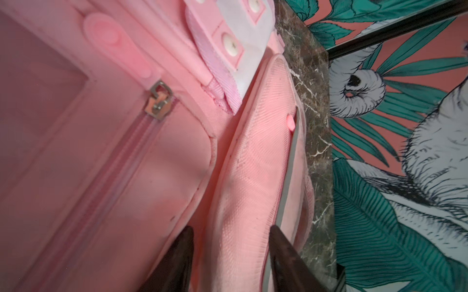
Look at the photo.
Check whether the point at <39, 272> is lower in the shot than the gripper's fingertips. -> Yep
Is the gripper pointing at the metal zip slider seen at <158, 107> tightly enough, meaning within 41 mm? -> Nope
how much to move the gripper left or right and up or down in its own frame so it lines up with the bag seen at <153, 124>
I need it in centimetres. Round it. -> Left 3 cm, up 6 cm
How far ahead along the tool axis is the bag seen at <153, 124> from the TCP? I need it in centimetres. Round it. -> Roughly 1 cm
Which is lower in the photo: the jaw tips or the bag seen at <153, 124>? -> The jaw tips
